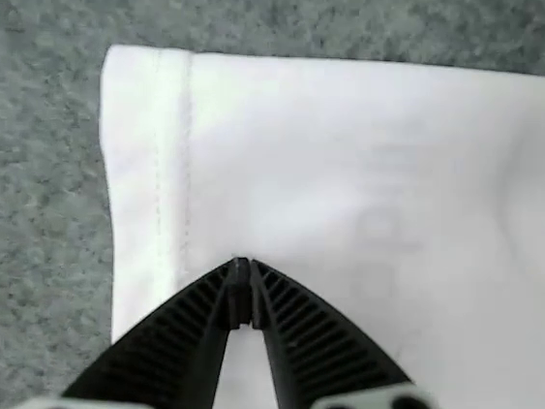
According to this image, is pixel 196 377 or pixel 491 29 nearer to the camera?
pixel 196 377

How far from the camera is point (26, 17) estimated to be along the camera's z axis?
0.12 meters

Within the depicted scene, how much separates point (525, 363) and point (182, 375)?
0.329ft

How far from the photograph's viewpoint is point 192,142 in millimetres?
124

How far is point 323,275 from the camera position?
128 millimetres

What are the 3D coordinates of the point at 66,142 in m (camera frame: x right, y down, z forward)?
(-0.058, -0.017, 0.124)

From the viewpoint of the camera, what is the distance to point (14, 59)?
0.392 feet

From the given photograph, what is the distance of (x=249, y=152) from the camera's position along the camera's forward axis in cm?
12.5

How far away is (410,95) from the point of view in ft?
0.40

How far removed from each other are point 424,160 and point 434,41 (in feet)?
0.10

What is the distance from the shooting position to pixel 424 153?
0.412ft

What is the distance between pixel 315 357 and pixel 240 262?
4.1 centimetres

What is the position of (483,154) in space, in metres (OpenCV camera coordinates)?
(0.059, -0.014, 0.125)

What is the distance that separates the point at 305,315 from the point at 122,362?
0.133ft

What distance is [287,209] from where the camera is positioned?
0.13 m

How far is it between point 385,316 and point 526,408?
1.89 inches

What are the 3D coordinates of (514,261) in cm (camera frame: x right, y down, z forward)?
(7.0, 1.6, 12.9)

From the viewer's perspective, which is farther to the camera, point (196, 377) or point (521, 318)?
point (521, 318)

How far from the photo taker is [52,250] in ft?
0.43

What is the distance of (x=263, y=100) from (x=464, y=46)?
56 mm

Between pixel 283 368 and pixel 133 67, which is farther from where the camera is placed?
pixel 133 67
